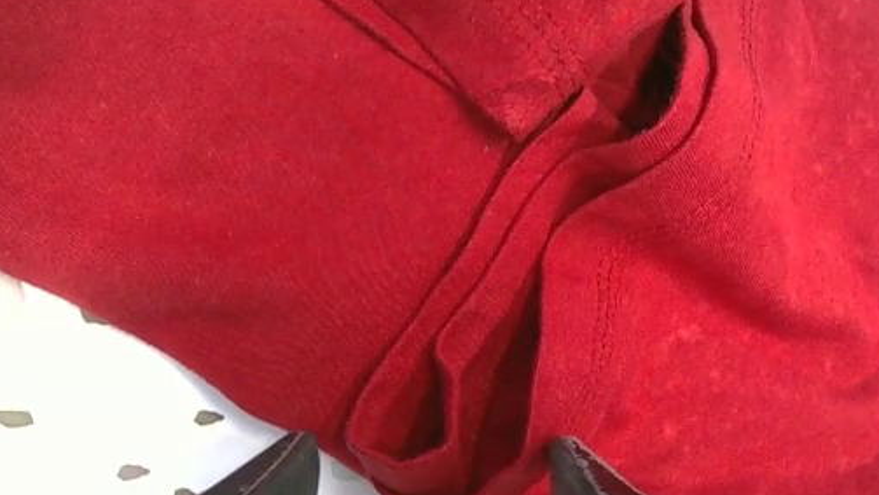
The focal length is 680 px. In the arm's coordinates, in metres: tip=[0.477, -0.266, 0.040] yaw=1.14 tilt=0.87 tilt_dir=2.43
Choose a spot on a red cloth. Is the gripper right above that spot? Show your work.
Red cloth: at (339, 154)
Spot straight below the gripper: (430, 448)
Gap right in the image: about -0.018 m
Gap up in the image: about 0.064 m
Image right, in the arm's axes = (cos(yaw), sin(yaw)) = (cos(1.14), sin(1.14)) = (0.418, 0.909)
Image up, in the arm's axes = (-sin(yaw), cos(yaw)) = (-0.909, 0.418)
Move = gap right * image right + gap up * image up = -0.018 * (0.418, 0.909) + 0.064 * (-0.909, 0.418) = (-0.066, 0.010) m
Goal = tip + move = (0.477, -0.266) + (-0.066, 0.010) = (0.411, -0.256) m
Distance to move = sqrt((-0.066)^2 + 0.010^2) = 0.067 m
Lined up (within 0.02 m)? 0.067 >= 0.02, so no
